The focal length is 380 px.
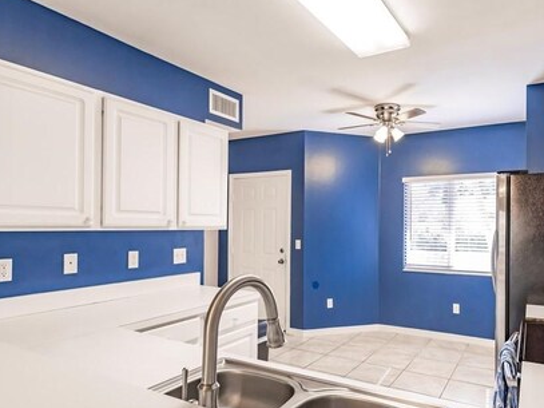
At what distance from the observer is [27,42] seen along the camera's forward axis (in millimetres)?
2206

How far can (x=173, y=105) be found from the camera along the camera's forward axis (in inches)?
115

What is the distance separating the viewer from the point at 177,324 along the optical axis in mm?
2187

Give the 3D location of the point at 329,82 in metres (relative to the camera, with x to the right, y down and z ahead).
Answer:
(0.48, -0.97, 3.10)

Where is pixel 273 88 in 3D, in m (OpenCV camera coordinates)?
(0.04, -0.96, 3.32)

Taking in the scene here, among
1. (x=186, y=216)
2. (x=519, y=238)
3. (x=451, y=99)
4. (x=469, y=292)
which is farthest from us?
(x=469, y=292)

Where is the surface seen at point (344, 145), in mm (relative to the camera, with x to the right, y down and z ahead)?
(925, -728, 4760)

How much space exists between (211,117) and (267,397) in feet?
8.13

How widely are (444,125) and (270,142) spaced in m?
2.12

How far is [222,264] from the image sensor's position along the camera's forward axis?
17.6 ft

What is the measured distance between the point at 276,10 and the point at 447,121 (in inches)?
102

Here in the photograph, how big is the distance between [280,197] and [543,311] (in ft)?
11.0

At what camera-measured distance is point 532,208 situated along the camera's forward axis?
2.01 metres

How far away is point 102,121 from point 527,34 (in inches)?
96.7

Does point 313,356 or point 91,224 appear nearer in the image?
point 91,224

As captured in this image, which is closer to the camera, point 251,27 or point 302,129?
point 251,27

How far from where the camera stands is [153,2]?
2151 mm

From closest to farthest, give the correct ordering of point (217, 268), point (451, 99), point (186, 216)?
point (186, 216), point (451, 99), point (217, 268)

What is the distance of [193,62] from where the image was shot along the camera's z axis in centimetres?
287

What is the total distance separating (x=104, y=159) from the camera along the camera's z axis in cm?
225

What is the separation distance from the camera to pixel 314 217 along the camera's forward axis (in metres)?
4.60

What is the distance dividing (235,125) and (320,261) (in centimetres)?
199

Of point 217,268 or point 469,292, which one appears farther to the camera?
point 217,268
